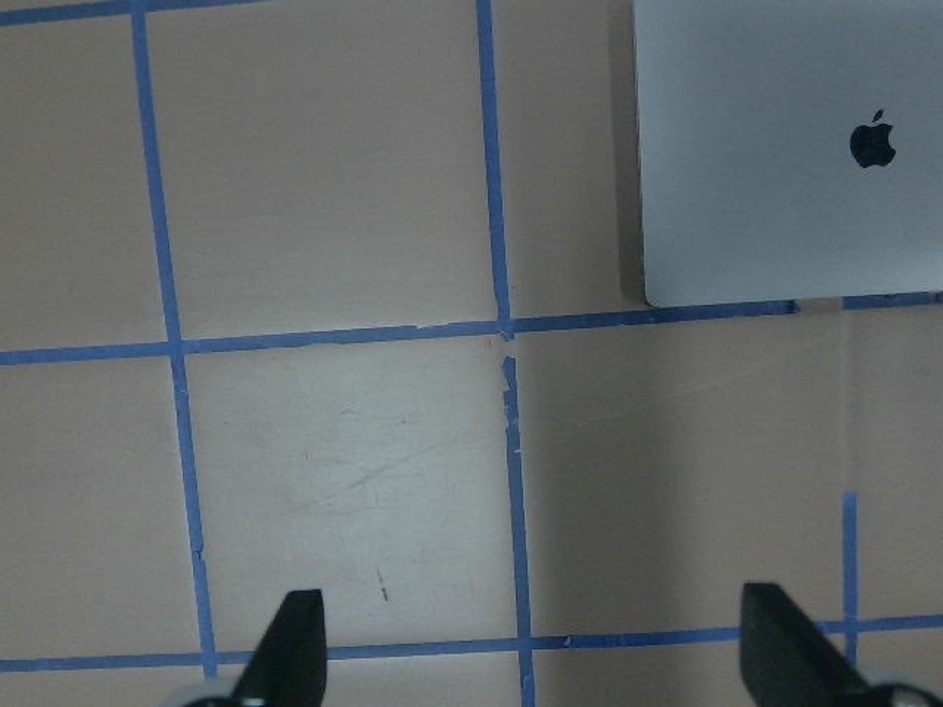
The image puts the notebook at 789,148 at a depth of 0.463 metres.
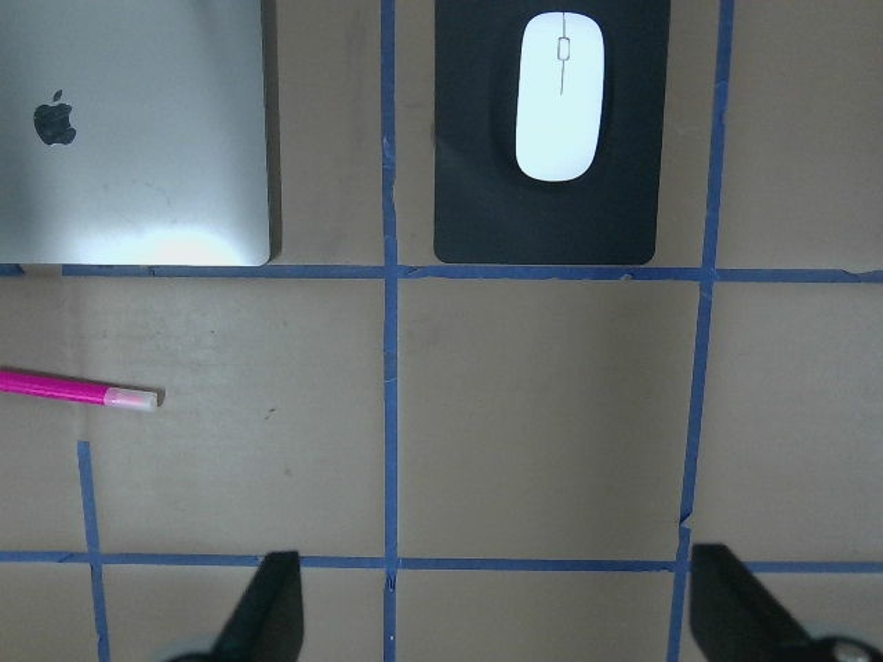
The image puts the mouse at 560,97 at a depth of 0.443 metres.
